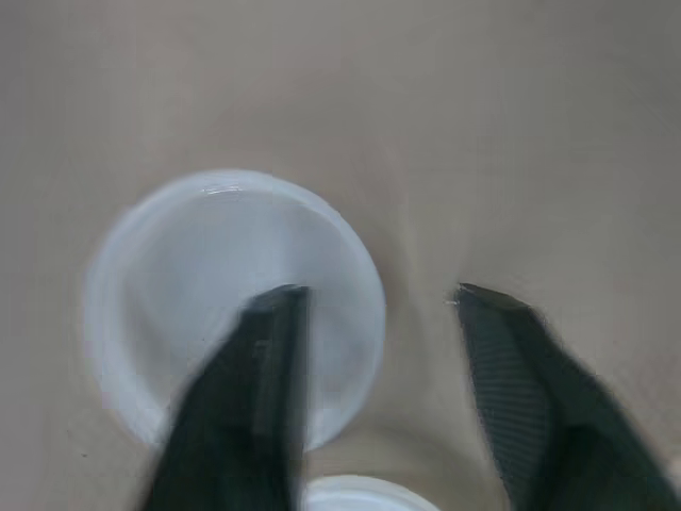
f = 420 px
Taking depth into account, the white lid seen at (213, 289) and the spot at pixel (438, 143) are 0.065 meters apart.
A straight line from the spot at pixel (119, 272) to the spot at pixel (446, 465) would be 0.092 meters long.
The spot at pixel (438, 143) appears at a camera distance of 0.099 meters.
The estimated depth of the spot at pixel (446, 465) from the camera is 0.099 meters.
